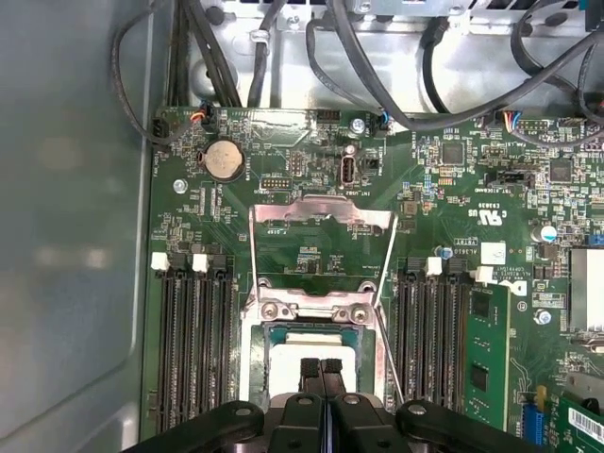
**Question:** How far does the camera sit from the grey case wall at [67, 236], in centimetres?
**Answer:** 14

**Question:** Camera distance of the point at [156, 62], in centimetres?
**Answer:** 20

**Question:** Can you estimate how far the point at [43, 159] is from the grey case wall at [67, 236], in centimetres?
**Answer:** 3

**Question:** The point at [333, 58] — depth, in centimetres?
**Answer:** 22

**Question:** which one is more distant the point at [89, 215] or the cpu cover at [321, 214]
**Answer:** cpu cover at [321, 214]

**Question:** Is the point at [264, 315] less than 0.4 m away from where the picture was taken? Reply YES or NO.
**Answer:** YES

